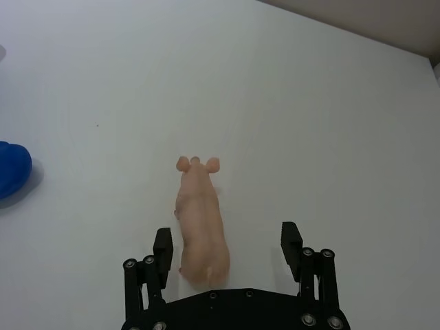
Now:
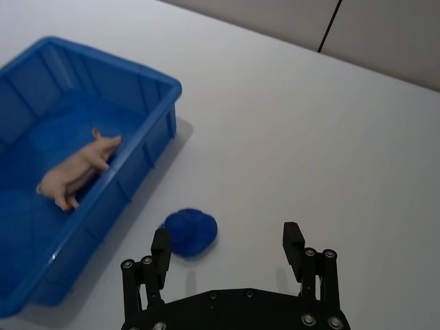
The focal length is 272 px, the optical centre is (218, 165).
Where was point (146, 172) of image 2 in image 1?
out of view
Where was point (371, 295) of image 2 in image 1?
[232, 205]
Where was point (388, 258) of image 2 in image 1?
[249, 167]
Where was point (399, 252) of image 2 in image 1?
[260, 160]
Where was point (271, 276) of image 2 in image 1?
[114, 207]
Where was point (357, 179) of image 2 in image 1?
[216, 94]
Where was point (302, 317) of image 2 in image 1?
on the gripper
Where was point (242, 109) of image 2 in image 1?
[79, 30]
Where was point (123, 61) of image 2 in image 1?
out of view
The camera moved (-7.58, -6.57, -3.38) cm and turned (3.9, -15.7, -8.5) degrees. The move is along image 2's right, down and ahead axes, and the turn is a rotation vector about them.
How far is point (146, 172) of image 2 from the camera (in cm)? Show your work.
Same point in image 1: out of view, so can't triangulate
Depth ~ 29.8 cm
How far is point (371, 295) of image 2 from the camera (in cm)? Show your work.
Same point in image 1: (232, 205)
Lens distortion: small
With the camera's turn undone = (232, 205) rotated by (-3.9, 15.7, 8.5) degrees = (302, 234)
Parallax in x = 302 - 371 = -69 px
Pixels from centre = 302 - 218 = 84 px
Depth = (focal length * move right - pixels from centre * move ahead) / parallax = (272 * (-7.58) - 84 * (-3.38)) / (-69) = (-2061.76 - (-283.92)) / (-69) = -1777.84 / (-69) = 25.8 cm
